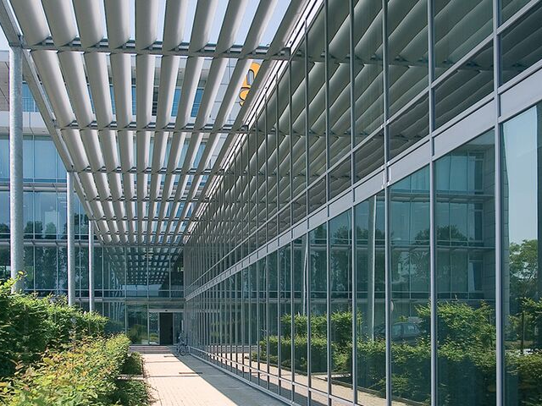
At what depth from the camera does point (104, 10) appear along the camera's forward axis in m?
11.3

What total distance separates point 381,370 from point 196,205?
71.1 ft

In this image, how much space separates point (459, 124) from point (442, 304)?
168cm

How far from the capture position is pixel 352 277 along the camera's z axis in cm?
1121

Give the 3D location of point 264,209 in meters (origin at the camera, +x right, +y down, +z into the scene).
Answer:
(-0.14, 0.13, 18.15)

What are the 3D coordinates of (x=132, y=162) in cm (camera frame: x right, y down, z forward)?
(-357, -104, 2188)

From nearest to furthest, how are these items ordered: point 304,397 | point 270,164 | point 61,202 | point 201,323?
point 304,397 → point 270,164 → point 201,323 → point 61,202

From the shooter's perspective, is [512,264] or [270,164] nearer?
[512,264]

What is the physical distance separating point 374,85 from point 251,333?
37.3 feet

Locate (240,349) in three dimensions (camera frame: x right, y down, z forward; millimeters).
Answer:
(-838, 3970, 23122)

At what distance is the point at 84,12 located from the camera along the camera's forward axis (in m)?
11.0

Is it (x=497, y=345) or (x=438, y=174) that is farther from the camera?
(x=438, y=174)

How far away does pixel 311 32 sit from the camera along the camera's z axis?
1260 centimetres

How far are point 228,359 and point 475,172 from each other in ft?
63.9

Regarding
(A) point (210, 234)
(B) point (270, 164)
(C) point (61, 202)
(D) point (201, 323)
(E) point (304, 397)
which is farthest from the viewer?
(C) point (61, 202)

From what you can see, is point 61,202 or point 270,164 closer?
point 270,164

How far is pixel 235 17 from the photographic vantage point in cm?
1162

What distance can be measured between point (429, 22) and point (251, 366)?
13.7 metres

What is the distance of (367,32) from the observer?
10869 mm

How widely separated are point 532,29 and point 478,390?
2.93 metres

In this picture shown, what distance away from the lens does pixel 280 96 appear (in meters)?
15.6

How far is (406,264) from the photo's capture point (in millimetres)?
9225

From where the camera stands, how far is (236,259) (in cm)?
2321
